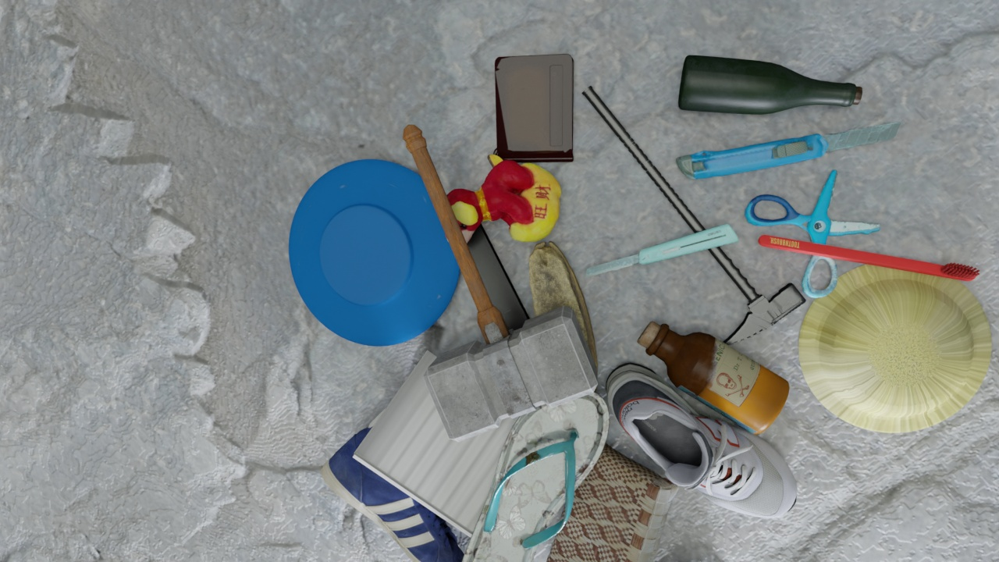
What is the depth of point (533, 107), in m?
0.789
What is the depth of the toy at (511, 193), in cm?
79.3
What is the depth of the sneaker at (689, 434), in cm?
74.9
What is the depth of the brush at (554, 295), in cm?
80.4
